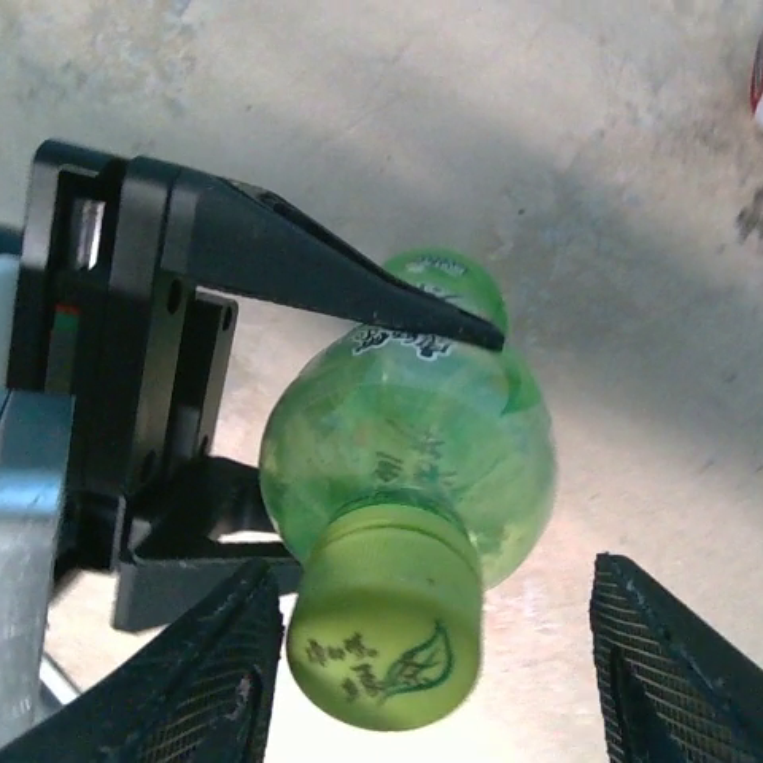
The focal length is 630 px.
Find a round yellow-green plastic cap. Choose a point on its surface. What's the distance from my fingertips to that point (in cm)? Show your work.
Where the fingertips would meet: pixel (435, 590), depth: about 9.6 cm
Round yellow-green plastic cap: pixel (385, 635), depth: about 8.6 cm
Forward = object depth - fingertip depth = 8.6 - 9.6 = -1.0 cm
Right of the fingertips: about -0.7 cm
Down from the fingertips: about 0.3 cm
Distance = sqrt(forward^2 + right^2 + down^2) = sqrt((-1.0)^2 + (-0.7)^2 + 0.3^2) = 1.3 cm
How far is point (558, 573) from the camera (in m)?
0.281
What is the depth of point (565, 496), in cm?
28.9
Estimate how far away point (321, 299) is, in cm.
13.2
